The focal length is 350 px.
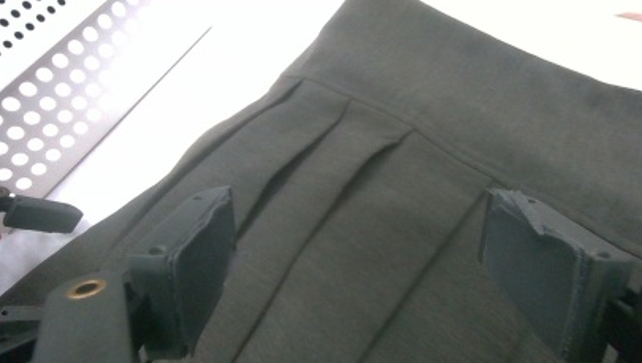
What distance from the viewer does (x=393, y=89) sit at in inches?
10.73

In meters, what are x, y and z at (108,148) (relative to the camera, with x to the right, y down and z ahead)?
(-0.186, -0.029, 0.304)

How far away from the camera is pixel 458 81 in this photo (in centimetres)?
26.4

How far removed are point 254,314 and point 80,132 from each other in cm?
21.9

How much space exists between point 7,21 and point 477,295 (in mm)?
523

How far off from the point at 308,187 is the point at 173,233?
0.173 metres

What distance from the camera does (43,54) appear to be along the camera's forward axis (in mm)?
249

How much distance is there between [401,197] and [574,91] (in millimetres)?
147

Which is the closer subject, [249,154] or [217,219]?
[217,219]

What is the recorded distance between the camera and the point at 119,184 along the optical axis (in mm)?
283

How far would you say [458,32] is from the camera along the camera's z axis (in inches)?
11.29

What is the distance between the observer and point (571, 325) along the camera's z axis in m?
0.066

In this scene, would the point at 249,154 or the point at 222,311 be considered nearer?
the point at 222,311

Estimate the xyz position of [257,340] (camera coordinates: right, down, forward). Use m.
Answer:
(-0.038, 0.095, 0.205)

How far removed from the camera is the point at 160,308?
0.067 metres

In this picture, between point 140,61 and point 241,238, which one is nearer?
point 241,238

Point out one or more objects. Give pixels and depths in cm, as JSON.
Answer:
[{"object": "waistband", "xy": [498, 95], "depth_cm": 25.1}]

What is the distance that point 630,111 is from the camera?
0.225 meters
